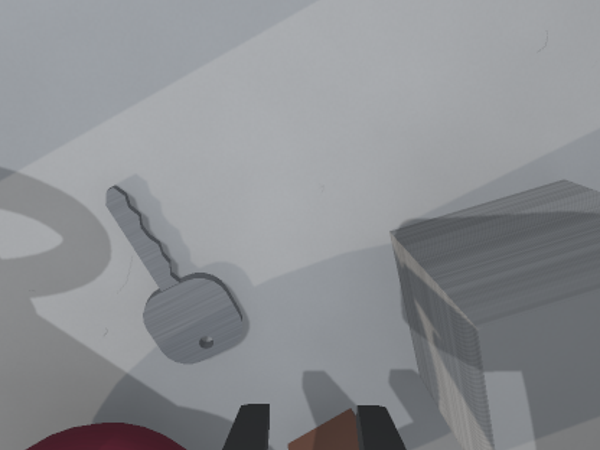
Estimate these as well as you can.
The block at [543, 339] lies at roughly 85 mm from the camera.
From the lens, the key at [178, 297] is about 124 mm away.
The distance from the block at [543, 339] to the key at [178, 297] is 86 mm.
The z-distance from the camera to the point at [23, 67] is 106 mm.
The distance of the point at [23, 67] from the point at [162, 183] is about 39 mm.
